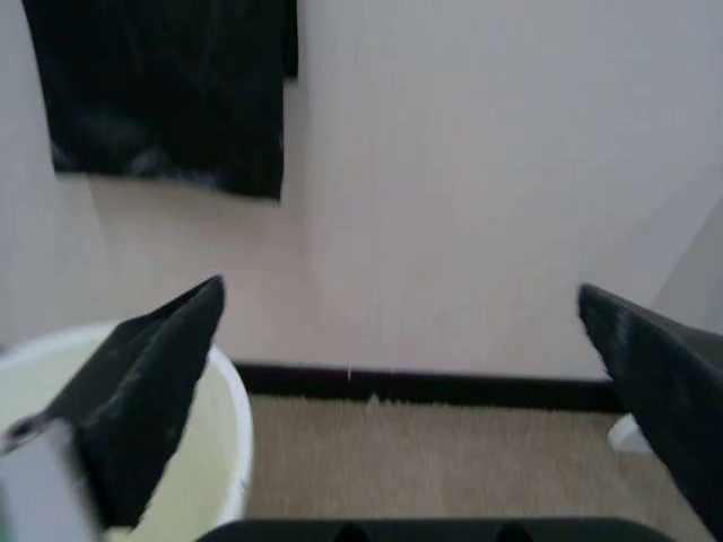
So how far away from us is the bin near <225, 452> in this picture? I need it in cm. 28.0 cm
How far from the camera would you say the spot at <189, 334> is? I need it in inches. 3.4 in
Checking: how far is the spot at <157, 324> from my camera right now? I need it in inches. 3.3 in
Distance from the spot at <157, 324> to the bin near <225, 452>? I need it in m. 0.226 m
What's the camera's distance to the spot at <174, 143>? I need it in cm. 46.6 cm
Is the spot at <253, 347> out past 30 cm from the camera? Yes
